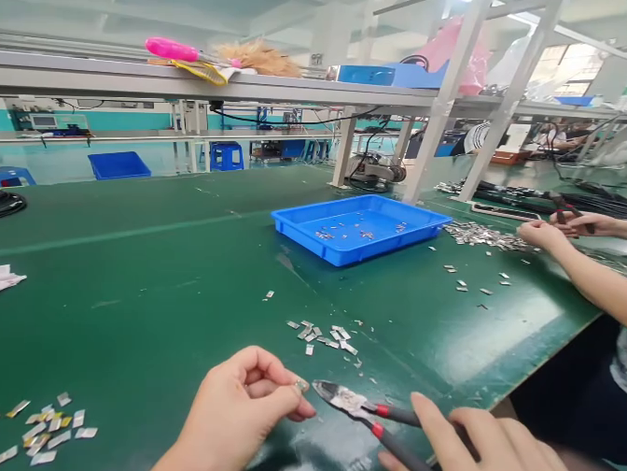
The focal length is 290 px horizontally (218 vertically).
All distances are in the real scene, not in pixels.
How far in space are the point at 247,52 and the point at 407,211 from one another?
643 millimetres

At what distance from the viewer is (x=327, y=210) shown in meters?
0.81

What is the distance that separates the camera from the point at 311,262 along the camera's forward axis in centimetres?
58.9

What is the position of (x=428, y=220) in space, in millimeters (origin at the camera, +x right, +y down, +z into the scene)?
(287, -57, 797)

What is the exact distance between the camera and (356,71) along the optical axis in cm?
65.1

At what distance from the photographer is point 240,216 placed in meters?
0.77

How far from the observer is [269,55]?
0.49 m

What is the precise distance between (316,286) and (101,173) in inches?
120.63

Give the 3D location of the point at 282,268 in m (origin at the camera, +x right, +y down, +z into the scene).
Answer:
(-0.063, 0.081, 0.563)

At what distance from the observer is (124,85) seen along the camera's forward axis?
395mm

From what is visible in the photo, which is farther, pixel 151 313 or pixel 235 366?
pixel 151 313

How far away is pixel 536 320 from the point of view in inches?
20.24

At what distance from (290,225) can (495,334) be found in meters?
0.41

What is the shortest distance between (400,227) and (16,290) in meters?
0.80

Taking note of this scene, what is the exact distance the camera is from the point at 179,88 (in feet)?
1.37

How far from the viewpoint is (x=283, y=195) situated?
0.98 m

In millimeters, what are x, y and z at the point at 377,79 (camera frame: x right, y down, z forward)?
(151, -487, 655)

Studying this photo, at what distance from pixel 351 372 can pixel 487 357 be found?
178mm

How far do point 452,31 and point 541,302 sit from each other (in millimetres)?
933
